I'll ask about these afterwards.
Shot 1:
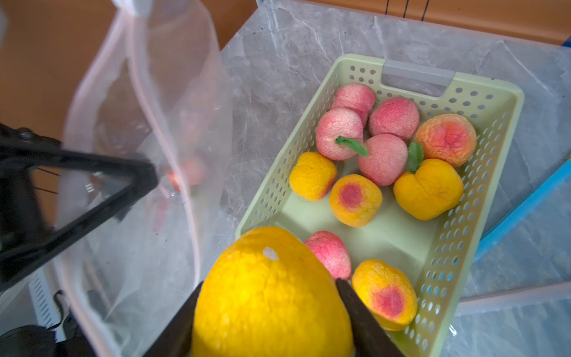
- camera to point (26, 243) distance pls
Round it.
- 0.09 m
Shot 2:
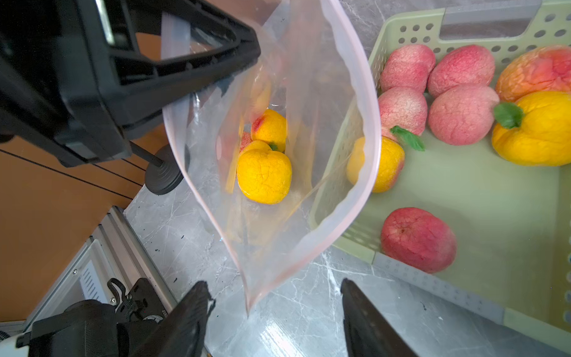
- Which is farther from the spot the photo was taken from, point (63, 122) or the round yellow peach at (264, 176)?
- the round yellow peach at (264, 176)
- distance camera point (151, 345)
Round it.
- 0.06 m
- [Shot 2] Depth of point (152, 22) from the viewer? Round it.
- 0.10 m
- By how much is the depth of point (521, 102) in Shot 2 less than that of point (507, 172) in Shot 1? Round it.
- 0.07 m
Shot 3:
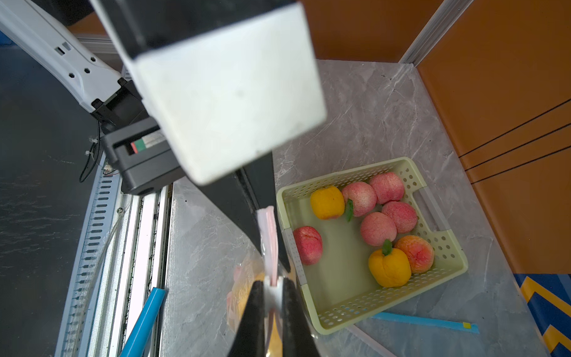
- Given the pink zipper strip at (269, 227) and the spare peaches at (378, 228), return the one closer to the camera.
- the pink zipper strip
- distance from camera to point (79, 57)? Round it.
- 0.26 m
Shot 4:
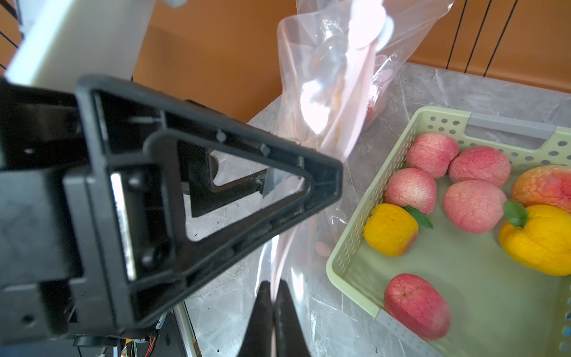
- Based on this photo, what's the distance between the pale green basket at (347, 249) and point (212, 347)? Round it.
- 0.25 m
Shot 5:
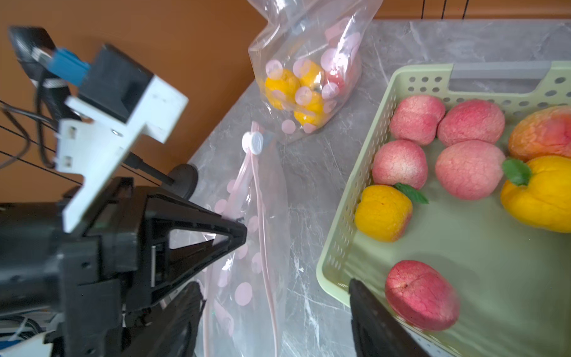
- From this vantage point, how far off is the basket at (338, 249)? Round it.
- 0.26 m
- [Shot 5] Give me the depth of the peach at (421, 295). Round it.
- 0.21 m
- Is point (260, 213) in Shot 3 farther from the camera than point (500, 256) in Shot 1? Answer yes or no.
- no
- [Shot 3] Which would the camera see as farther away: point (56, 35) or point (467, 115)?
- point (467, 115)
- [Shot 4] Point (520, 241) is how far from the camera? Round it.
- 0.24 m
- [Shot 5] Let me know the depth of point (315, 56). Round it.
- 0.29 m
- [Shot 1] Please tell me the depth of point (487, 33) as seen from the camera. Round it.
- 0.37 m
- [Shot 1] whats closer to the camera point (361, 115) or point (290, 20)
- point (361, 115)
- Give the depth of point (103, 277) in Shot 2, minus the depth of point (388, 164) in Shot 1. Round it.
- 0.13 m
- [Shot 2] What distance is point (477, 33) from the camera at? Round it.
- 0.26 m
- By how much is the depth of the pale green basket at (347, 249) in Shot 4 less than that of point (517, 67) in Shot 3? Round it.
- 0.19 m
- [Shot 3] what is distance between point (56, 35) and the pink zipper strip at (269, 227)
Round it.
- 0.37 m
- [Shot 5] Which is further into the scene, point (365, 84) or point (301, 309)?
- point (365, 84)
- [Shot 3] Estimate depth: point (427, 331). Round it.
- 0.41 m
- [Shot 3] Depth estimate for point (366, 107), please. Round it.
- 0.58 m
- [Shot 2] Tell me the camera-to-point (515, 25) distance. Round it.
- 0.25 m
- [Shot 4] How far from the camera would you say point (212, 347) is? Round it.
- 0.32 m
